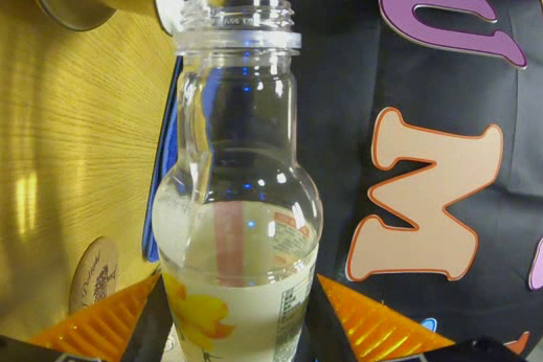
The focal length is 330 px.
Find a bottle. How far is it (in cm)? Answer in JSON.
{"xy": [235, 210], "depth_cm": 9.4}
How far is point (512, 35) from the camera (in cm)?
56.6
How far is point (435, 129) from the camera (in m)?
0.57
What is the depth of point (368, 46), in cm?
59.4
